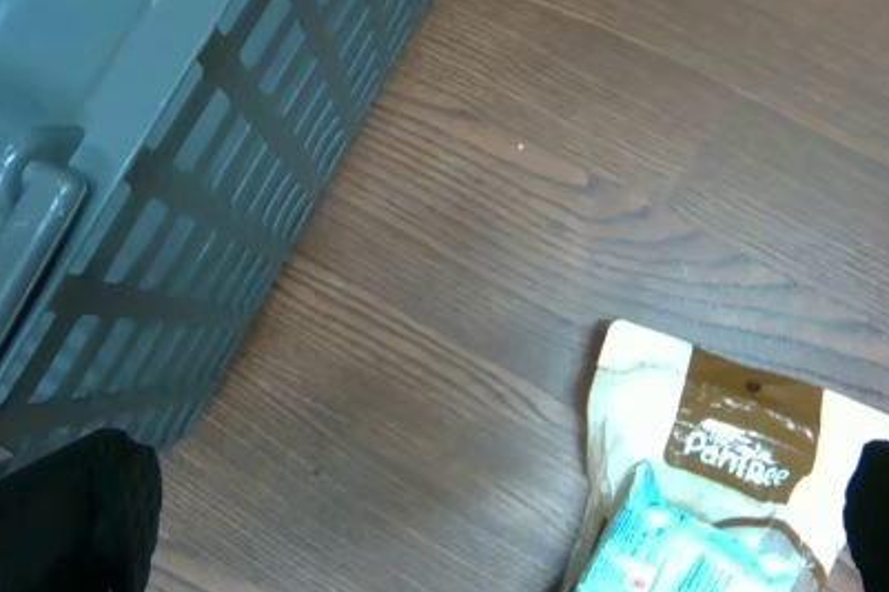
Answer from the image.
Q1. How far must I push the gripper forward so the fingertips line up with the blue-grey slatted plastic basket @ x=105, y=3? [centimetres] Tell me briefly.
A1. 36.9 centimeters ahead.

Q2. To grab the blue-grey slatted plastic basket @ x=105, y=3, do I steer left or right? Tell me briefly.
A2. Easy: left.

Q3. Give the horizontal offset in the image from the fingertips to the beige snack pouch @ x=730, y=437. [centimetres] Answer in a sentence.
A3. My estimate is 11.7 centimeters to the right.

Q4. Is the gripper going to be short of the beige snack pouch @ x=730, y=437 even after moving 10 centimeters in the direction it points? Answer yes or no.
A4. yes

